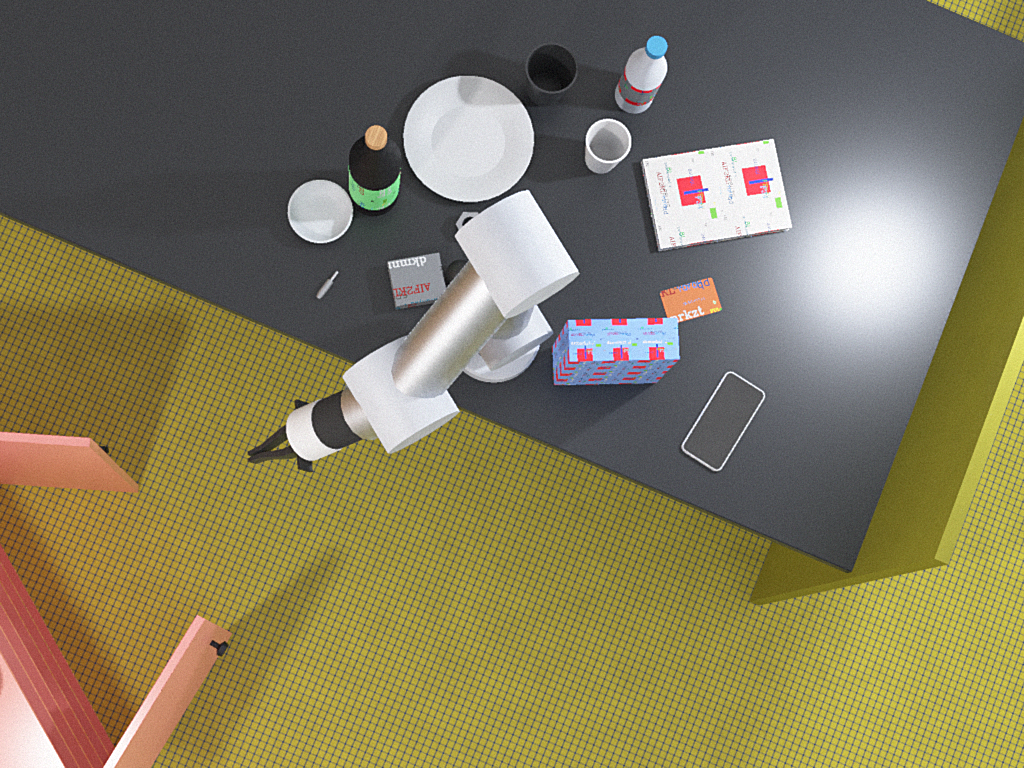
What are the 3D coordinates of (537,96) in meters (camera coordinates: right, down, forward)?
(0.039, -0.441, 2.913)

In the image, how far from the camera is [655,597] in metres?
3.60

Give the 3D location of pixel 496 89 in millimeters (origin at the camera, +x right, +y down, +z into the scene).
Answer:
(-24, -457, 2948)

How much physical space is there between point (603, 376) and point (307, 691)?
40.89 inches

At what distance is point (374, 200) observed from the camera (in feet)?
9.26

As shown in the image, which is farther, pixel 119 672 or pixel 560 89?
pixel 119 672

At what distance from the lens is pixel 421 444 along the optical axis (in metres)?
3.61

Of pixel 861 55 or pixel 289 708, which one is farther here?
pixel 289 708

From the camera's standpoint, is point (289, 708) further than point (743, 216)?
Yes

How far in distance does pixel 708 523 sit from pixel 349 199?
111.2 centimetres

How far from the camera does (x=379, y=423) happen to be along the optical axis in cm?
244.6

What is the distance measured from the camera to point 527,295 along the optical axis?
2.27 meters

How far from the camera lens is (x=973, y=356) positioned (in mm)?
2707

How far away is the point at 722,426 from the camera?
2.90 m

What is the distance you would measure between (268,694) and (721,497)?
106.9 cm

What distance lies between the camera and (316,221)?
2905 mm

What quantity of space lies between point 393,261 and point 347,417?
0.46 metres
